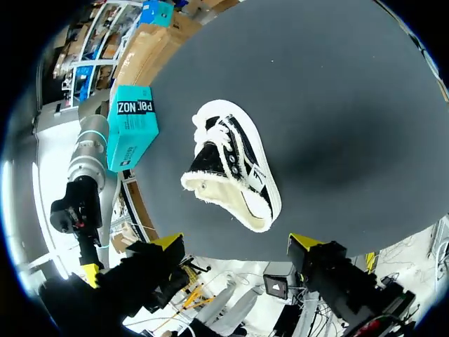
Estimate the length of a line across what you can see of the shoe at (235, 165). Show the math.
True size ≈ 15.3 cm
Endpoints: (213, 203), (257, 129)
Size in the image = √((257 - 213)² + (203 - 129)²) = 86 px
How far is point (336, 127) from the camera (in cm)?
18.4
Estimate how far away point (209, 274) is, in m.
2.046
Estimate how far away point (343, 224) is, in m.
0.206
